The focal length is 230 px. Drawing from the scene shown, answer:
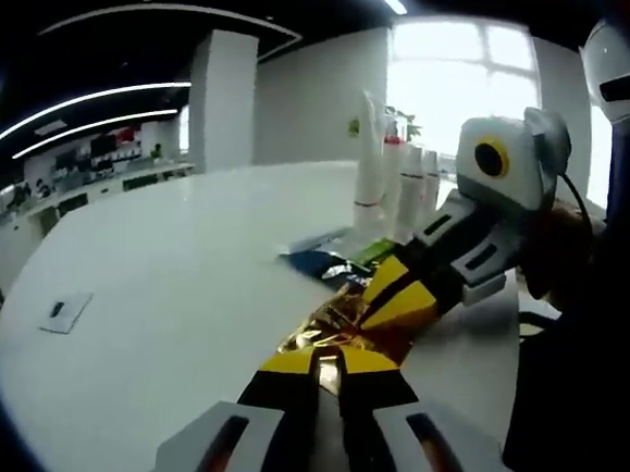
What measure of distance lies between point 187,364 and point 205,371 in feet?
0.042

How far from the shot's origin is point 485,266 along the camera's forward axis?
0.113 metres

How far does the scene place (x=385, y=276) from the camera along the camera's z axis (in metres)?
0.148

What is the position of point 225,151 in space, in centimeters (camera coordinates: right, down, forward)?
(-114.3, -107.6, 266.1)

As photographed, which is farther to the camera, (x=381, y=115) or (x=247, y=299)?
(x=381, y=115)

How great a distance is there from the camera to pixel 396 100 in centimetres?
212.2

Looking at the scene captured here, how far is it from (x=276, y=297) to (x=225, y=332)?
0.163 ft

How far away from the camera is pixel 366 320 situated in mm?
137

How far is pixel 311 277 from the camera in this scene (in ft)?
0.644

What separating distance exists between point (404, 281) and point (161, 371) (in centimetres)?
16.1

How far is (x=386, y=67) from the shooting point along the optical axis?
2017 millimetres

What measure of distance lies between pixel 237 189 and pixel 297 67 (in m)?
3.306

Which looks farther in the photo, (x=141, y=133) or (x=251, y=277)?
(x=141, y=133)

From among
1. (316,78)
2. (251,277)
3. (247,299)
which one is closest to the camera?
(247,299)

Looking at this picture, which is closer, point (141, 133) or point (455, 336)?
point (455, 336)

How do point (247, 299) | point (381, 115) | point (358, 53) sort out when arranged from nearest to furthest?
point (247, 299) < point (381, 115) < point (358, 53)

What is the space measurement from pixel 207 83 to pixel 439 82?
104.11 inches

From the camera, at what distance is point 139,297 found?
0.150 m

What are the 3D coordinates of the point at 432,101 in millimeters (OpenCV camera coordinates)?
(1199, -1408, 1876)

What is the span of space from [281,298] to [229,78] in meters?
3.174

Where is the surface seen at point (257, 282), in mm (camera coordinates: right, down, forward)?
(-48, 38, 187)

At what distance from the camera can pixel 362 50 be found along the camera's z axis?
210.4 cm

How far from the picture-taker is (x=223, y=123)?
2.513 metres
